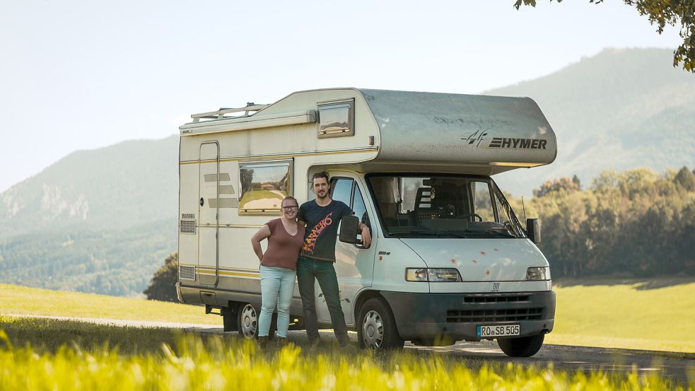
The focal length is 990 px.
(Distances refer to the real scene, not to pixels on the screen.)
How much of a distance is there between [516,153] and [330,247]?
8.68ft

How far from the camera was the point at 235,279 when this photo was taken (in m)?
13.8

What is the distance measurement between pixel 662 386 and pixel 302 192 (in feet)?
25.9

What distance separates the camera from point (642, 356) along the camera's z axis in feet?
43.4

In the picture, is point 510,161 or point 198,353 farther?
point 510,161

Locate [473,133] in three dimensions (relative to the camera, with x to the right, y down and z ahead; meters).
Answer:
(1.51, -0.75, 11.91)

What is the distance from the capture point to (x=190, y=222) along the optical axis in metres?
14.9

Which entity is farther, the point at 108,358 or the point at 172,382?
the point at 108,358

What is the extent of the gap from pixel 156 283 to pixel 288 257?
5708 cm

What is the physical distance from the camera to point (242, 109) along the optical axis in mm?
14242

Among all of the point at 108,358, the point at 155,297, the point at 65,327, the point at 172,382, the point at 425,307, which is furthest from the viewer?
the point at 155,297

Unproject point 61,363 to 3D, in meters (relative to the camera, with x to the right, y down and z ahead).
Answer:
(-1.31, 0.77, 4.55)

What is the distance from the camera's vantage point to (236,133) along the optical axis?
14.0 m

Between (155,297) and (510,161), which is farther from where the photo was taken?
(155,297)

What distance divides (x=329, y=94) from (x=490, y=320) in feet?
11.1

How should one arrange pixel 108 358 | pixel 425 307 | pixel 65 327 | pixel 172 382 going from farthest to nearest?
pixel 65 327 > pixel 425 307 > pixel 108 358 > pixel 172 382

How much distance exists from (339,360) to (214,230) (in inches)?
360

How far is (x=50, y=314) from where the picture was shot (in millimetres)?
22547

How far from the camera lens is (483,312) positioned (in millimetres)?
11344

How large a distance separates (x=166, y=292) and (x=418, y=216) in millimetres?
55674

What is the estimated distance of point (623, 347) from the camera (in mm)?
18844

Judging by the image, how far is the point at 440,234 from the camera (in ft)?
37.8

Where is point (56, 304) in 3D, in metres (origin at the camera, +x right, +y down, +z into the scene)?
(-7.92, 2.96, 26.91)
